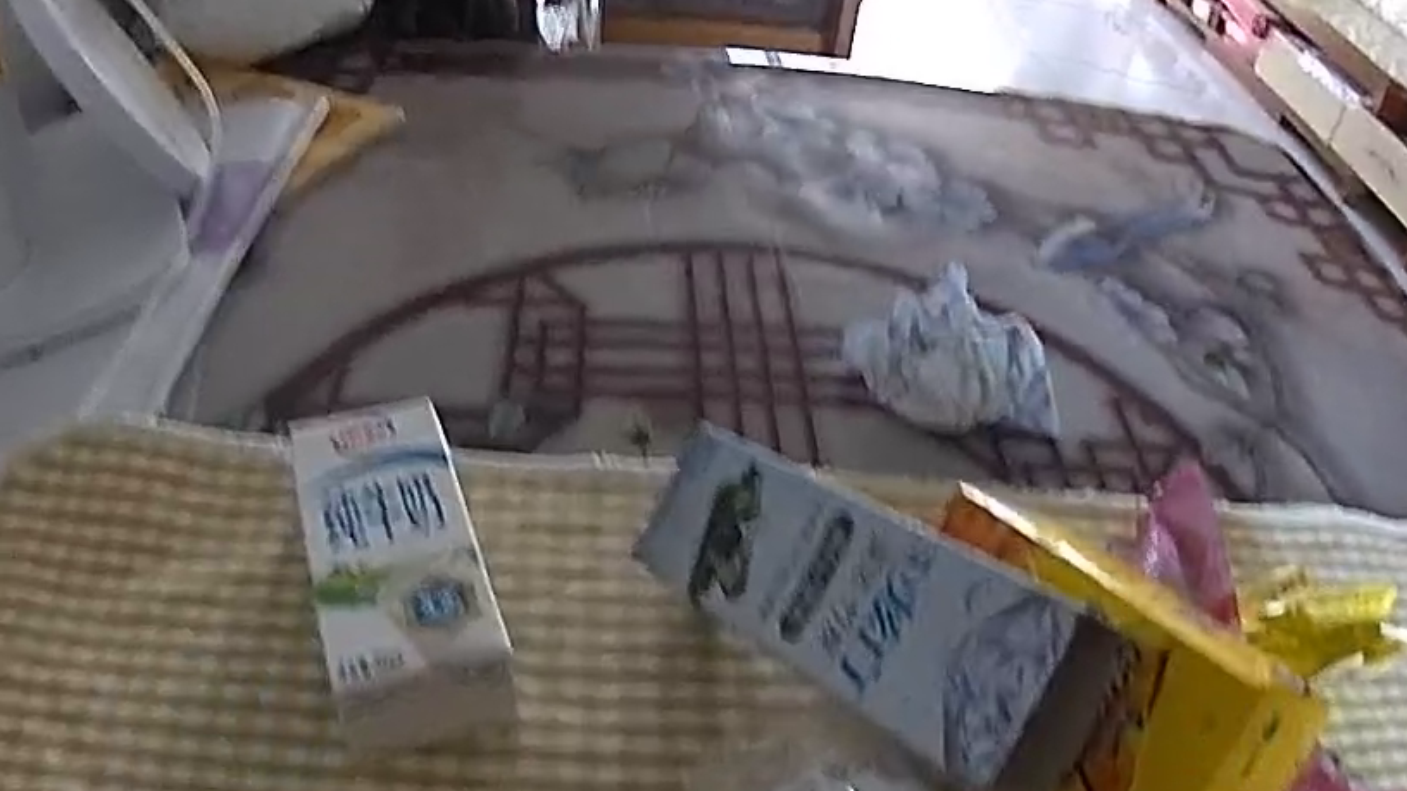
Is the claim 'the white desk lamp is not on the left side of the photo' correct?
no

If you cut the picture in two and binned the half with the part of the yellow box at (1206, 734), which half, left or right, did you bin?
right

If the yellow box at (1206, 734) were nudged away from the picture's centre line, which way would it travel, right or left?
right

